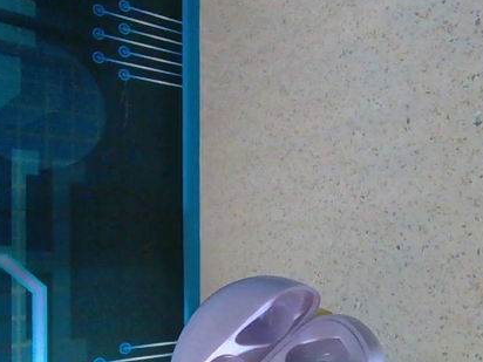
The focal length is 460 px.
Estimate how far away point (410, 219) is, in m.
0.376
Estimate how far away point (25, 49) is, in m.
0.641
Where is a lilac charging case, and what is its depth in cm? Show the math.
Pixel: (257, 333)
Endpoints: (176, 347), (374, 337)
Size in the image = sqrt((374 - 176)**2 + (347 - 337)**2) = 198 px
True size ~ 4.9 cm
Distance = focal length * true size / size in the image = 460 * 4.9 / 198 = 11.4 cm
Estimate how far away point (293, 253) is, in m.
0.504
